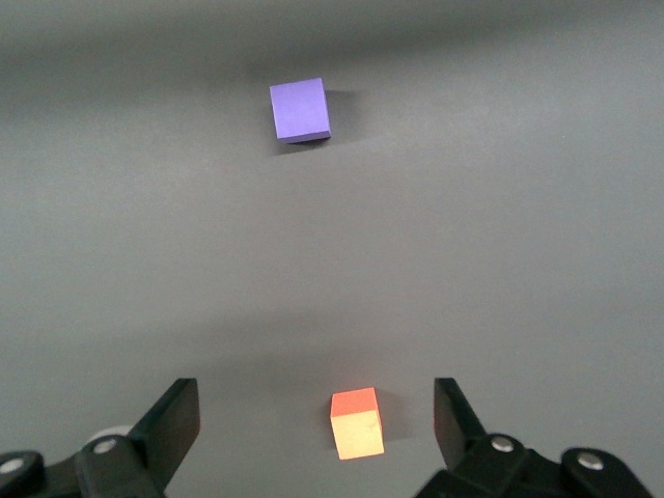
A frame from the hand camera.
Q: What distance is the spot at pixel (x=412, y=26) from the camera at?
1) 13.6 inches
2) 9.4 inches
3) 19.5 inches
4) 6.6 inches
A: 3) 19.5 inches
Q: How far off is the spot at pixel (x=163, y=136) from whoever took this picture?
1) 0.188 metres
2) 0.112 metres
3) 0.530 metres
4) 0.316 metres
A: 3) 0.530 metres
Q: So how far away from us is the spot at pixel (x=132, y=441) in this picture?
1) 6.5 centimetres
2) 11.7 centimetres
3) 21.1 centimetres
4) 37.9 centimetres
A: 2) 11.7 centimetres
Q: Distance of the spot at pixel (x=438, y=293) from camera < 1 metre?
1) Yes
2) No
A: 1) Yes
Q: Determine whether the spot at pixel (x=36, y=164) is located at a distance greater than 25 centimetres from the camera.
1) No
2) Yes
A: 2) Yes
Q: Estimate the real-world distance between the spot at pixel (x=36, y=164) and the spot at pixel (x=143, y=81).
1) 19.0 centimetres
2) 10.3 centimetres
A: 1) 19.0 centimetres
